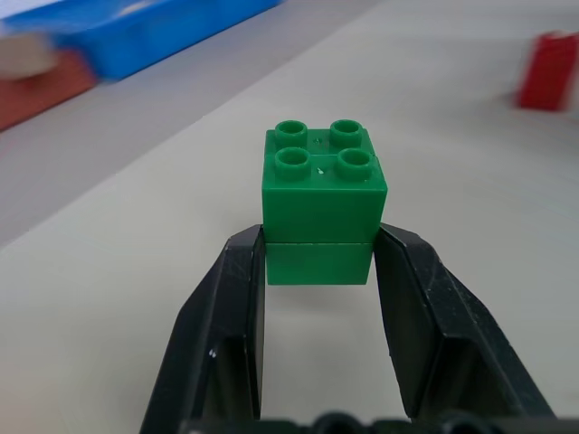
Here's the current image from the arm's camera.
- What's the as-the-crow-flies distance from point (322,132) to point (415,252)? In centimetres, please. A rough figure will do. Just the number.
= 5
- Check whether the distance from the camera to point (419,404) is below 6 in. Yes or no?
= yes
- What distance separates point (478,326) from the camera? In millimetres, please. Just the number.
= 63
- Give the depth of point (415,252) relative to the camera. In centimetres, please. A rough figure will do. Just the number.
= 8
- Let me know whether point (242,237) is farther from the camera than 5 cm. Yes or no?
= yes
